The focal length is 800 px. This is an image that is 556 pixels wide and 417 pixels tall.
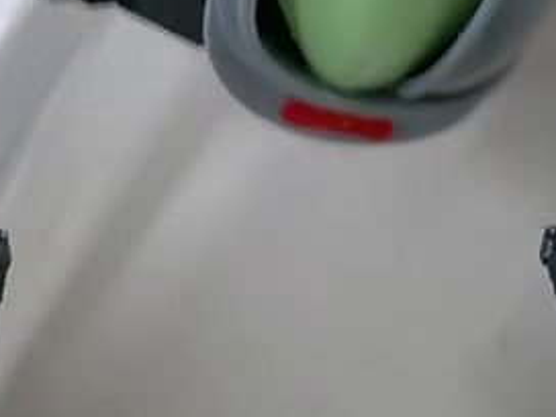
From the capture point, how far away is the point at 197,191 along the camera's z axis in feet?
0.83

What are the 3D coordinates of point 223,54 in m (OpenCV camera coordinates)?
(-0.008, -0.022, 0.113)

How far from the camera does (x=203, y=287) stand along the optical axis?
24.2 cm

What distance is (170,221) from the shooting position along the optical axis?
260 millimetres

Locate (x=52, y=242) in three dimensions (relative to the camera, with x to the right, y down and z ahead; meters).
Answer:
(-0.090, 0.013, 0.311)

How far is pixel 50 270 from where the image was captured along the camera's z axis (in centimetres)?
30.7

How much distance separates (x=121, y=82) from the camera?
1.006 ft

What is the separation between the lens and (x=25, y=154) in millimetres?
349

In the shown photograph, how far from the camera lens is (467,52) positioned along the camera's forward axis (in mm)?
104

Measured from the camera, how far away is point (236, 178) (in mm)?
243

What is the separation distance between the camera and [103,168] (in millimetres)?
299
